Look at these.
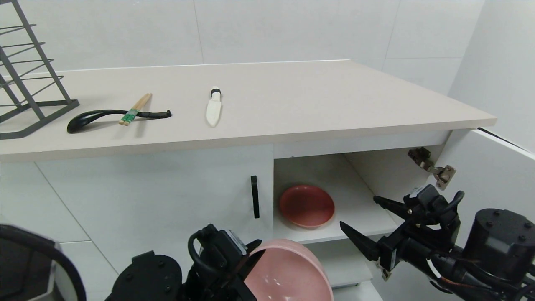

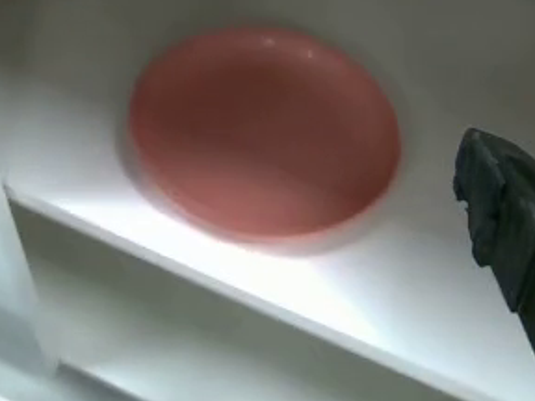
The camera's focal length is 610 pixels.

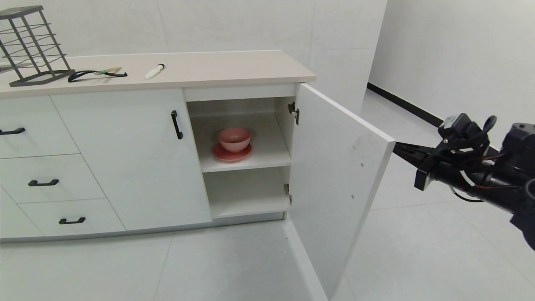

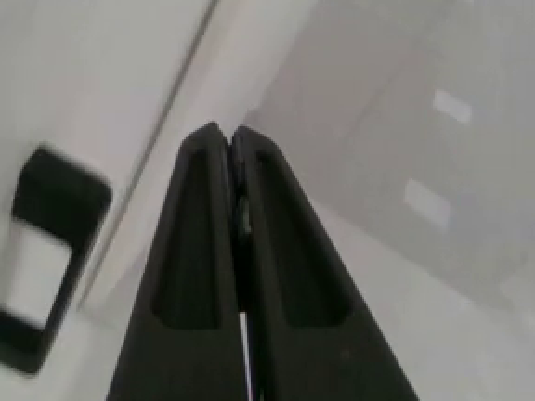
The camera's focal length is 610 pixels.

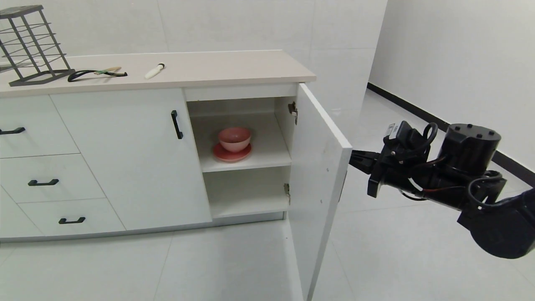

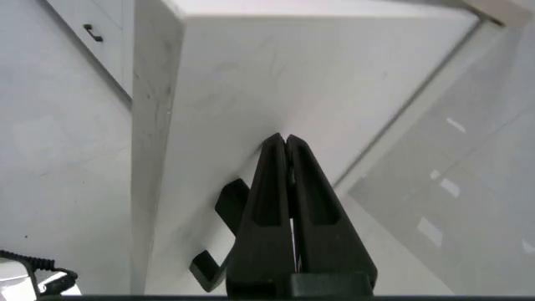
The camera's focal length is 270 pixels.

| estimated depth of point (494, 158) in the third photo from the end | 112.4 cm |
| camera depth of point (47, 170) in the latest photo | 78.5 cm |
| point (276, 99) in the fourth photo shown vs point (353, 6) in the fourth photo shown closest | point (353, 6) in the fourth photo shown |
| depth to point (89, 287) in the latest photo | 62.2 cm |
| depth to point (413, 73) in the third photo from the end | 107.8 cm |
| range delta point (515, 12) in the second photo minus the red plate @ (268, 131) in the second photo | 10.0 cm |
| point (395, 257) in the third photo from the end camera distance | 120.2 cm |
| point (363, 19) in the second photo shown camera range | 43.7 cm |
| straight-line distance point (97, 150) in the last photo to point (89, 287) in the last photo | 42.8 cm |
